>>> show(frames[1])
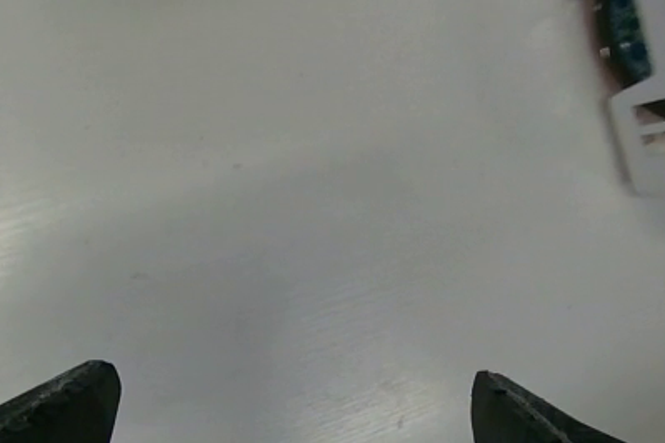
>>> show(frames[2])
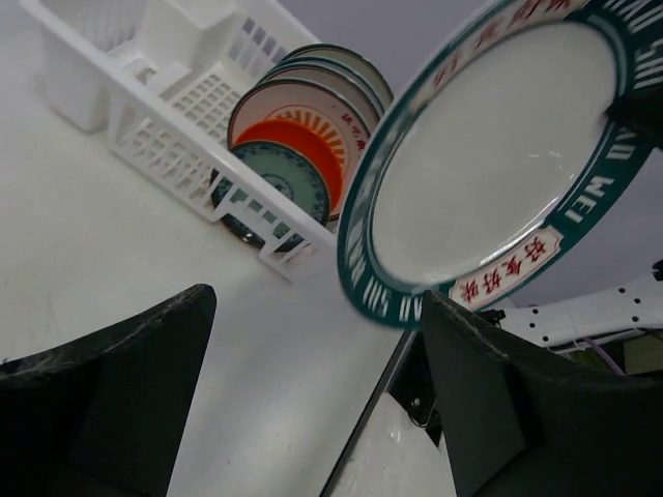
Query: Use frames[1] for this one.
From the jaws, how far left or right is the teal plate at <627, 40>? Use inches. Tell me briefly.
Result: Around 7.7 inches to the right.
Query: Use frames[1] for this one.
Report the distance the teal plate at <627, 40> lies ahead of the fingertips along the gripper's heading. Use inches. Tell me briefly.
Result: Approximately 11.9 inches.
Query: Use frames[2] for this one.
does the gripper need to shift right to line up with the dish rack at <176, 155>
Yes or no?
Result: No.
